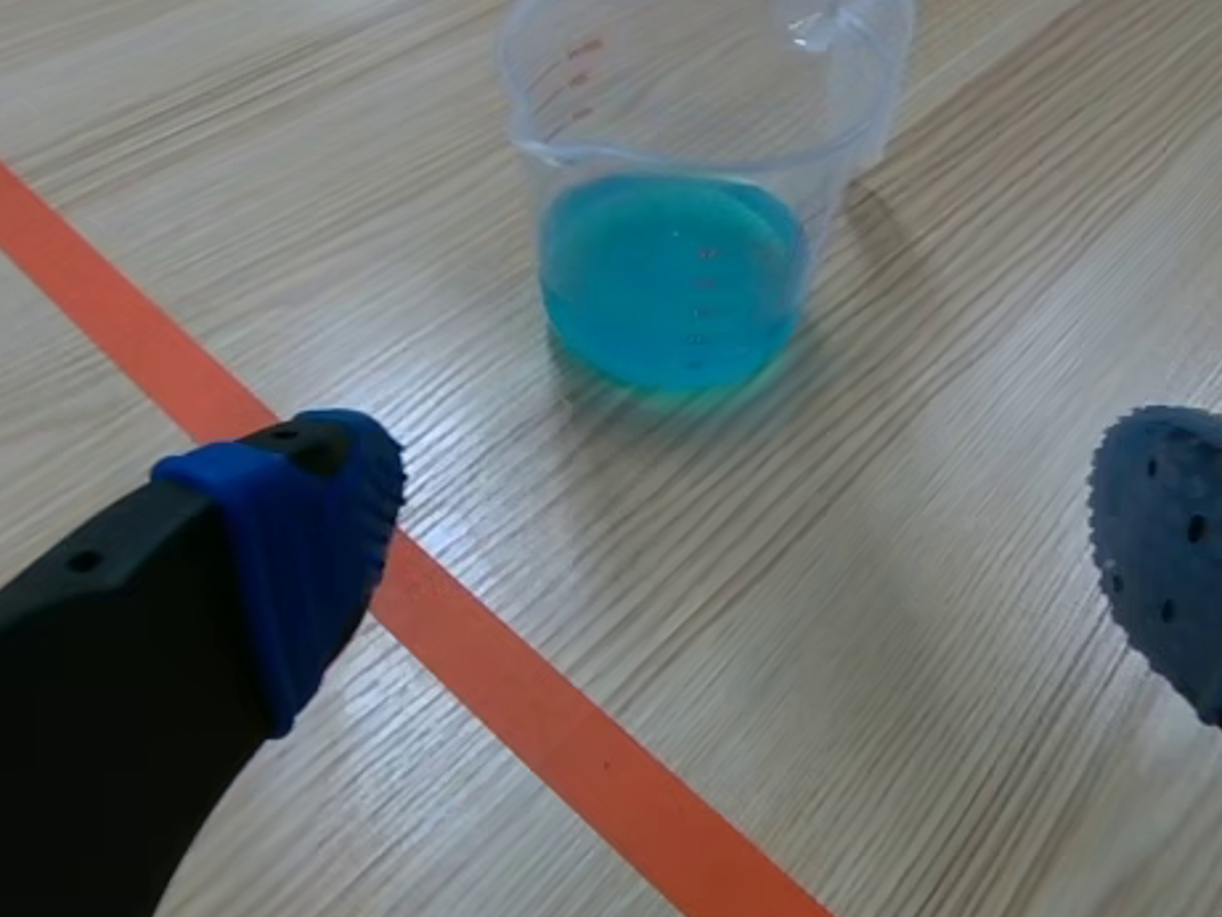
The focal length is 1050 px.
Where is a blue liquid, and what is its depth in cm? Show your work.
Position in the image: (671, 276)
Edges: (542, 282), (801, 282)
Size in pixels = 801 - 542 = 259 px
True size ≈ 6.9 cm
Distance = focal length * true size / size in pixels = 1050 * 6.9 / 259 = 28.0 cm
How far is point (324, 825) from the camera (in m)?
0.210
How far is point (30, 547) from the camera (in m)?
0.247
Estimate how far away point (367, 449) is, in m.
0.108
